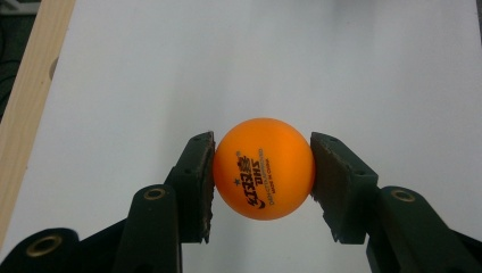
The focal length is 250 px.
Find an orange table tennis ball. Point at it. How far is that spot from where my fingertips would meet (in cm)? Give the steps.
Where the fingertips would meet: pixel (262, 153), depth ≈ 11.4 cm
Orange table tennis ball: pixel (263, 164), depth ≈ 7.4 cm
Ahead = object depth - fingertip depth = 7.4 - 11.4 = -4.0 cm
Right of the fingertips ≈ -0.3 cm
Down from the fingertips ≈ 0.1 cm
Total distance = sqrt(ahead^2 + right^2 + down^2) = sqrt((-4.0)^2 + (-0.3)^2 + 0.1^2) = 4.0 cm
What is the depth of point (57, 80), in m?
0.347
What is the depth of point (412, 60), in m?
0.250
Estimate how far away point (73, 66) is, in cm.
34.8
